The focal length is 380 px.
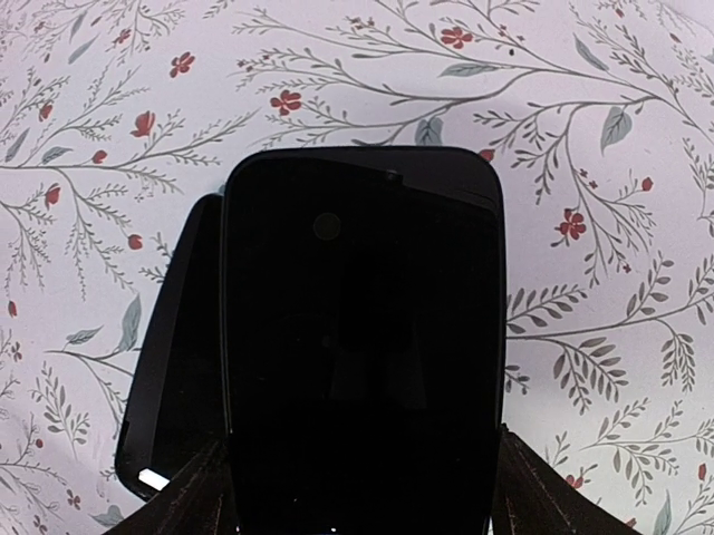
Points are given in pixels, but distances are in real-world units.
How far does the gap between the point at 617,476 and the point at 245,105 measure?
24.3 centimetres

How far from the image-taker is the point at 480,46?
159 mm

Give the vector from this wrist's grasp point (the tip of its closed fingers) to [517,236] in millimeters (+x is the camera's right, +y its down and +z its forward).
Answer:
(63, -64, 51)

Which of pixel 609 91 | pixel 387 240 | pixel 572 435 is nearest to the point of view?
pixel 387 240

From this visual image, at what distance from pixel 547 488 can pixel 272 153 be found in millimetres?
101

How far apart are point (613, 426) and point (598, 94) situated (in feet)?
0.515

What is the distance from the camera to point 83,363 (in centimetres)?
15.3

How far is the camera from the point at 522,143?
0.150 metres

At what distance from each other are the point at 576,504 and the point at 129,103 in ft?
0.818

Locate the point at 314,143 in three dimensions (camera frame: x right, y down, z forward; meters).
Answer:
(-0.019, -0.053, 0.158)

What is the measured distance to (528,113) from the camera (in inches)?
5.99

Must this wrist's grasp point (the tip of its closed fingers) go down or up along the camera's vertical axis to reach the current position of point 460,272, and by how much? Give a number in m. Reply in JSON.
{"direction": "up", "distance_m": 0.051}

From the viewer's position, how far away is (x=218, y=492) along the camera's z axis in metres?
0.080

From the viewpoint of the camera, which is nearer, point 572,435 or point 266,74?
point 572,435

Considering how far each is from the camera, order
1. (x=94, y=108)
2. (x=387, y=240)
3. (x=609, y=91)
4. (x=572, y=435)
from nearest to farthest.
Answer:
1. (x=387, y=240)
2. (x=572, y=435)
3. (x=609, y=91)
4. (x=94, y=108)

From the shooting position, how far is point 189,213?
14.8 cm

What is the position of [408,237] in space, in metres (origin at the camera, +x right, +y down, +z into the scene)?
(0.012, -0.007, 0.090)

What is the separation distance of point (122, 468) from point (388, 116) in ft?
0.667

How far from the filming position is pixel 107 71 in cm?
18.1

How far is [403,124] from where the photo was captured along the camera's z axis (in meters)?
0.156

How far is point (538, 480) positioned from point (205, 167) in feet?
0.561

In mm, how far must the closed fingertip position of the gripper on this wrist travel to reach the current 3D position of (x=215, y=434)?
74

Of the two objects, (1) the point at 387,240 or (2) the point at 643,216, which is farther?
(2) the point at 643,216

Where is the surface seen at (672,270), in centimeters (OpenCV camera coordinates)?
(14.6, 0.2, 13.5)

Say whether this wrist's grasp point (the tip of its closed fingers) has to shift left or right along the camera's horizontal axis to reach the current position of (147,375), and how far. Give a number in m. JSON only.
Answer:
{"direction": "left", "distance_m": 0.091}

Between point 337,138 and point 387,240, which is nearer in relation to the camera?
point 387,240

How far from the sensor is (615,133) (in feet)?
0.482
